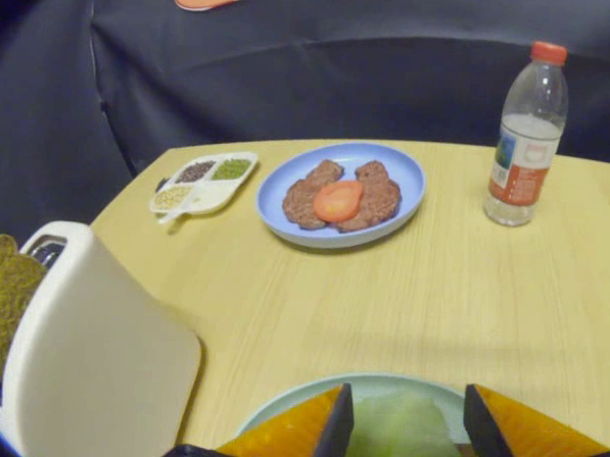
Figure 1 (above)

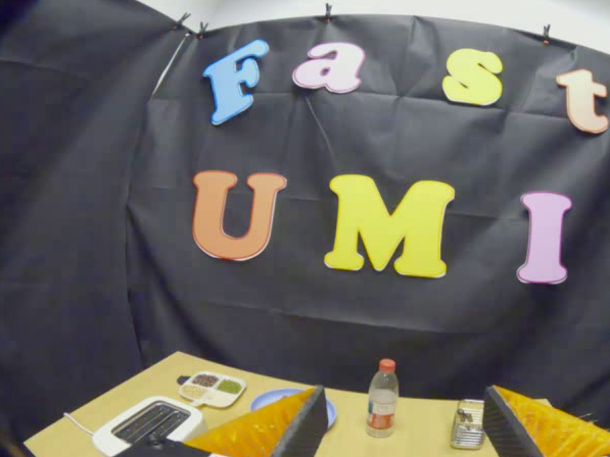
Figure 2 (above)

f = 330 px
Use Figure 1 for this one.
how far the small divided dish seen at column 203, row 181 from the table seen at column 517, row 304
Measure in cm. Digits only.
46.3
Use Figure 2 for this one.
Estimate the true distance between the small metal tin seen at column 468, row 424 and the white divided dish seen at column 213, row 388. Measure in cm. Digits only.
64.0
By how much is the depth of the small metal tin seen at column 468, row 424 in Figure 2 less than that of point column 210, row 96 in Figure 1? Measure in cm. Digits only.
16.8
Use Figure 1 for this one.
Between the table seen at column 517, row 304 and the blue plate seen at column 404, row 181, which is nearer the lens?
table
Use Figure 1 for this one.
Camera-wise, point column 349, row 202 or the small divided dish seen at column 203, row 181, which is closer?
point column 349, row 202
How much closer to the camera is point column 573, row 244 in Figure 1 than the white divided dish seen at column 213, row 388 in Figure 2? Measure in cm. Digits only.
48.0
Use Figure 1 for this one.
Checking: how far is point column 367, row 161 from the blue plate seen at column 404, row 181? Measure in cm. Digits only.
8.1
